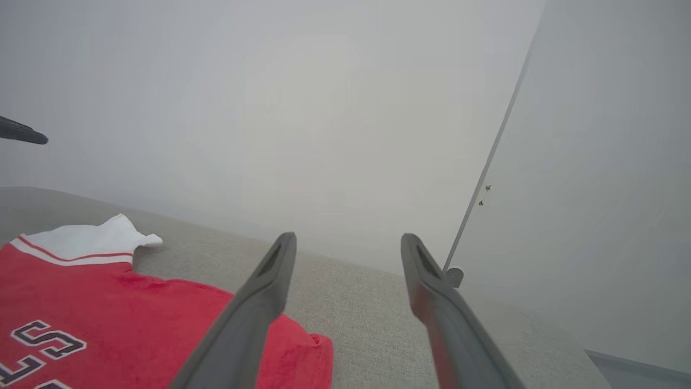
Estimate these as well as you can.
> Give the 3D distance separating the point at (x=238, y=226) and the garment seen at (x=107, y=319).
38 cm
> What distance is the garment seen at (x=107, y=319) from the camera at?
25 cm
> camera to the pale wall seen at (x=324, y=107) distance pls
50 cm
